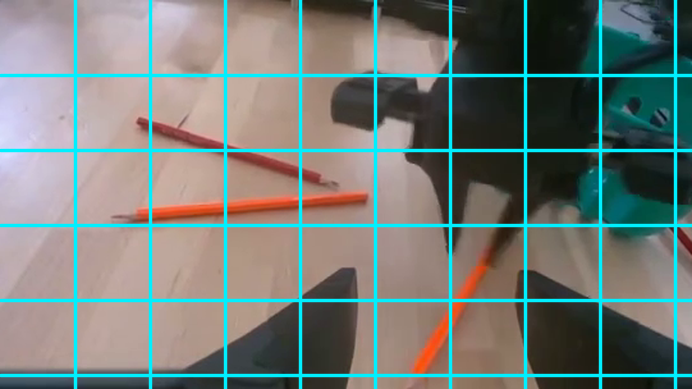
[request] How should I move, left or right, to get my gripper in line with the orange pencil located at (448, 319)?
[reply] Right
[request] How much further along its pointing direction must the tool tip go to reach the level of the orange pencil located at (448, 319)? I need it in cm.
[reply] 13.3 centimetres
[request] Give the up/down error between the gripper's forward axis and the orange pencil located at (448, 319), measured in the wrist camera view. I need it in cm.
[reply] Down by 9.2 centimetres
